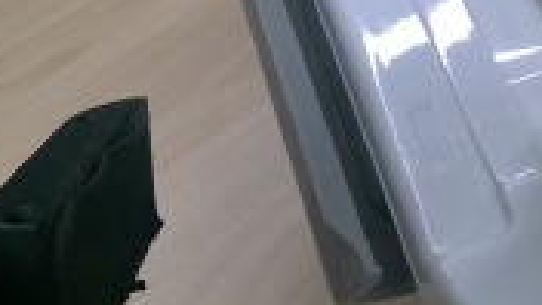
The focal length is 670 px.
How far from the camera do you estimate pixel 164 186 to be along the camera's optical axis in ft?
0.84

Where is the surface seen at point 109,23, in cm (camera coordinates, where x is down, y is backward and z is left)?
(-5.7, -29.2, 7.0)

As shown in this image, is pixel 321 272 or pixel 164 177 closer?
pixel 321 272

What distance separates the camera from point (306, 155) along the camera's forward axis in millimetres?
105

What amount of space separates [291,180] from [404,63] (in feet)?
0.48

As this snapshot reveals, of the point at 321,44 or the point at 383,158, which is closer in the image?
the point at 383,158

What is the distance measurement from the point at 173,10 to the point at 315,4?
17.9cm

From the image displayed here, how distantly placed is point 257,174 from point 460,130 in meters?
0.16

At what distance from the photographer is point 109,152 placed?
3.31 inches

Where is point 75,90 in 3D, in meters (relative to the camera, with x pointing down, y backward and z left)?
(-0.026, -0.280, 0.081)

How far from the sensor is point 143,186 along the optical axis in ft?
0.31

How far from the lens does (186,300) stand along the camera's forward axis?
9.38 inches

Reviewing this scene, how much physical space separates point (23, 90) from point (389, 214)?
0.721 feet

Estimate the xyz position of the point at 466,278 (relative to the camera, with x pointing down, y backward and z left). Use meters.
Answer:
(0.017, -0.089, -0.026)

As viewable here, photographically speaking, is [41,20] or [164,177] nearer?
[164,177]

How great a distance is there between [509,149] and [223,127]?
6.86 inches

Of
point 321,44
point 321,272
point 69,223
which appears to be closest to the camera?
point 69,223

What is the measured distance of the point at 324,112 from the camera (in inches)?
4.45

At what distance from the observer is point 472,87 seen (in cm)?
10.5

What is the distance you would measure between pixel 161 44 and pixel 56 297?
0.22 metres

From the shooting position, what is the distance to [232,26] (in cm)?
28.3

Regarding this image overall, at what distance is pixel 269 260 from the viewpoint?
239 millimetres

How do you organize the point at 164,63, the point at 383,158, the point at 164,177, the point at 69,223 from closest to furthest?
the point at 69,223 → the point at 383,158 → the point at 164,177 → the point at 164,63
